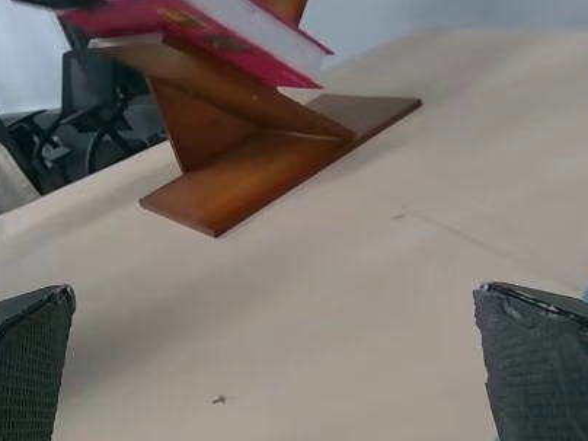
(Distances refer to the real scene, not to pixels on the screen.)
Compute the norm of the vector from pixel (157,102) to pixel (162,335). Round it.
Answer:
I'd say 13in.
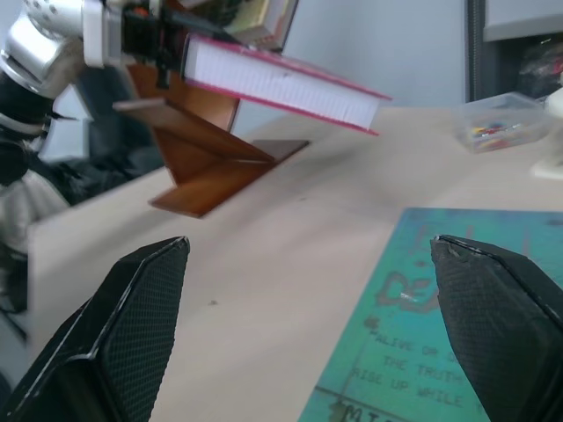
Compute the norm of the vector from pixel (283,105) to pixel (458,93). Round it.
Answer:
I'd say 26in.
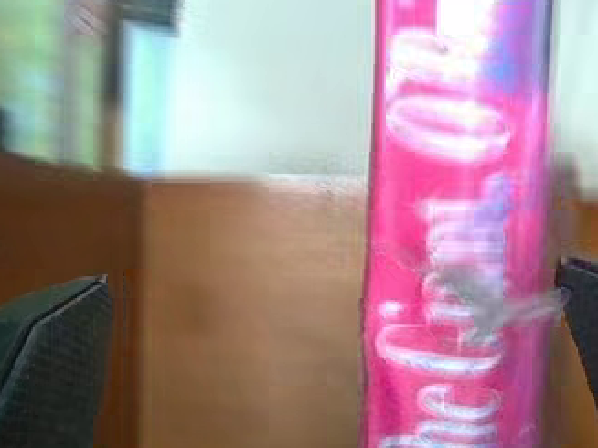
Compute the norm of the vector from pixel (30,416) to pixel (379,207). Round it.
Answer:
I'd say 2in.
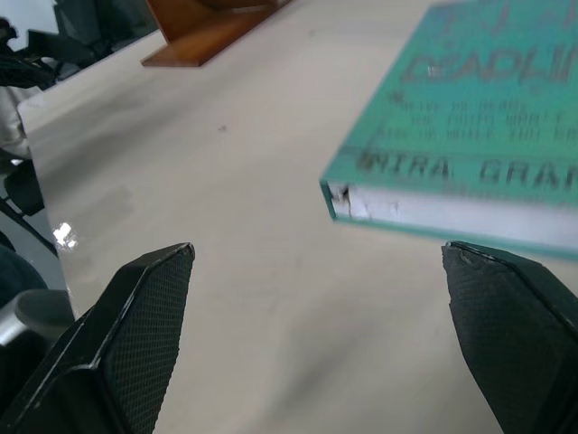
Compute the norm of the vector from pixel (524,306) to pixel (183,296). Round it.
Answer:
I'd say 3in.
